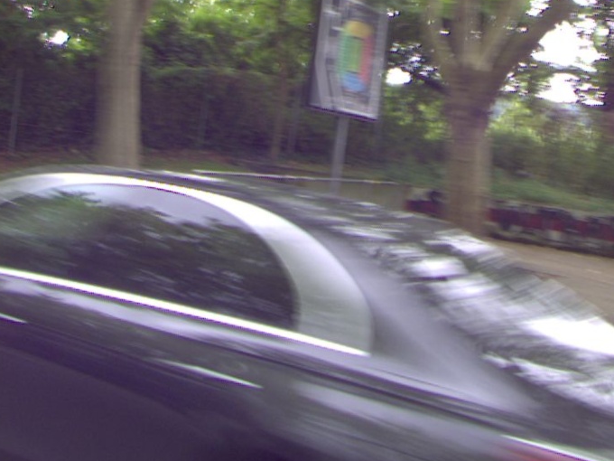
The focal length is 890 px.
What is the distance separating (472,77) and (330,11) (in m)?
5.94

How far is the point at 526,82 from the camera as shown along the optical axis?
103 ft

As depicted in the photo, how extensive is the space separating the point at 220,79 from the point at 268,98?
1413mm

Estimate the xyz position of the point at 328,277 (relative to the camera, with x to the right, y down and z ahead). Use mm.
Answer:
(64, 134, 2700)

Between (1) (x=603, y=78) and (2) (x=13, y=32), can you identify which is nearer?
(2) (x=13, y=32)

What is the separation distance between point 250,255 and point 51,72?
74.4 ft

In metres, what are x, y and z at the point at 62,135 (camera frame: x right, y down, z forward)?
(-6.69, -2.53, 24.46)

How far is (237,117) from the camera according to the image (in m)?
24.6

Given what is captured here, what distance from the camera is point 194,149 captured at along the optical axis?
2443 cm

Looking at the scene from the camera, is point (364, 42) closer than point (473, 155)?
No

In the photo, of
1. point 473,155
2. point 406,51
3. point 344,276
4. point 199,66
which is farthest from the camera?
point 199,66

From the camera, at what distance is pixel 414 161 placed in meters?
22.7

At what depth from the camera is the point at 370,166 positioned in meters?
23.7

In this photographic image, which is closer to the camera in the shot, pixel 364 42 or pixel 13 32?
pixel 364 42

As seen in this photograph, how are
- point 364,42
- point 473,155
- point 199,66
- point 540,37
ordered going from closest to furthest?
point 540,37
point 473,155
point 364,42
point 199,66

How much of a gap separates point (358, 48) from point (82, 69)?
11.0 m

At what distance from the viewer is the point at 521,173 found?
74.2ft

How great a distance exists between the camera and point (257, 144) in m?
26.7

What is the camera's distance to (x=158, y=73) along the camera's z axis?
2422 cm

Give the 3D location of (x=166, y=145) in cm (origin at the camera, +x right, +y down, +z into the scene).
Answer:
(-385, -226, 2453)

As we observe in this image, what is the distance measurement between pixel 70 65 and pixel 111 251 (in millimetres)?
26847

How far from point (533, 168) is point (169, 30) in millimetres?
12682

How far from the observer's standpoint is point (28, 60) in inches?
955
